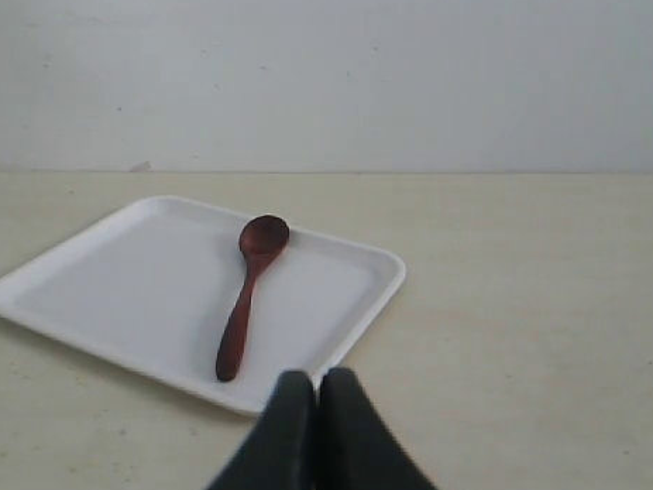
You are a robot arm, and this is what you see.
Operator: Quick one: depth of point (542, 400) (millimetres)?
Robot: 408
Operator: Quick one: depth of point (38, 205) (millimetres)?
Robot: 636
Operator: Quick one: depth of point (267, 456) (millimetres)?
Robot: 87
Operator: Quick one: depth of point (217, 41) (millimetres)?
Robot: 625
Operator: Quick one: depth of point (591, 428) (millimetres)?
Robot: 389
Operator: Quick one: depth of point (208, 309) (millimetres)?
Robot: 487
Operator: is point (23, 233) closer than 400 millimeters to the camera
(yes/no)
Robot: No.
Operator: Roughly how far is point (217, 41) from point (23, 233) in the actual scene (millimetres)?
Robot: 238
